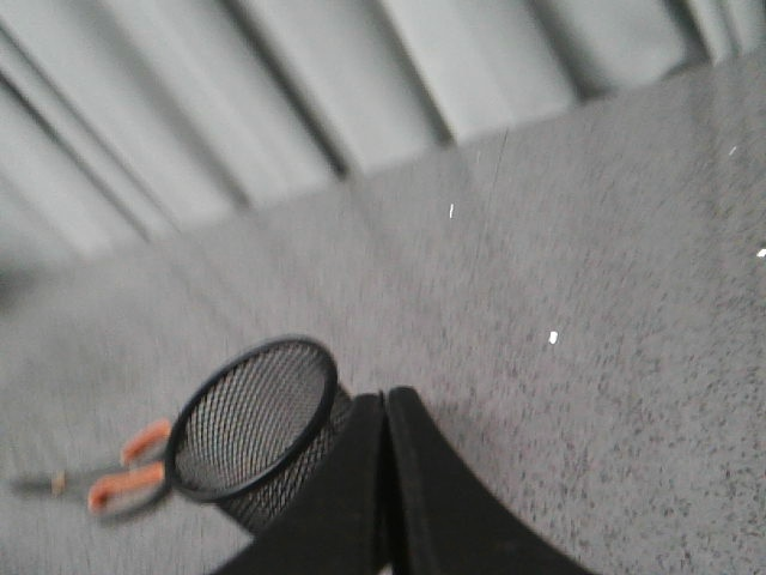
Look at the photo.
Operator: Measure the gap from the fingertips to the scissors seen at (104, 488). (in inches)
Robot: 15.5 in
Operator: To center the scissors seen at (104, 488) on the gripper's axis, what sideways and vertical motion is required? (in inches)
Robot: left by 8.0 in, then down by 8.9 in
